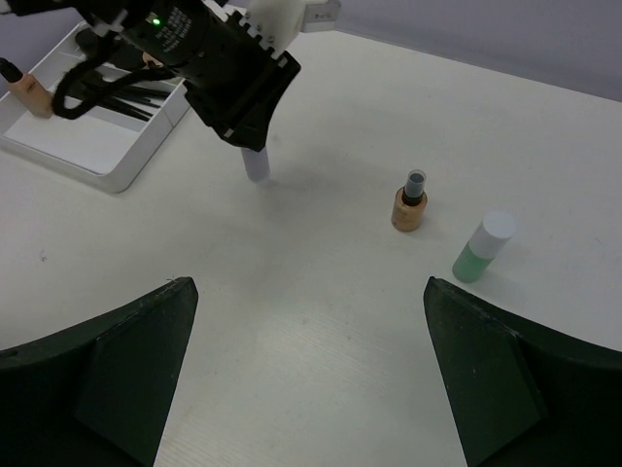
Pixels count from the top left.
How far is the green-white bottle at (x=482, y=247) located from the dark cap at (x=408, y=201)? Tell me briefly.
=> Straight line: 9.7 centimeters.
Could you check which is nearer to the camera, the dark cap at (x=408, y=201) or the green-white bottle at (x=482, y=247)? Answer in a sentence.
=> It's the green-white bottle.
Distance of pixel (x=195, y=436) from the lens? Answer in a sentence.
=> The depth is 39.1 centimeters.
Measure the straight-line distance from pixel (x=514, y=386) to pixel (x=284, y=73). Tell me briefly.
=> ~32.3 centimeters
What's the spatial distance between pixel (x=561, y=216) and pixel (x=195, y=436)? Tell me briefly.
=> approx 49.3 centimeters
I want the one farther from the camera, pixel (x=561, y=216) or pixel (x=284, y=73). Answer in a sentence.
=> Pixel (x=561, y=216) is deeper.
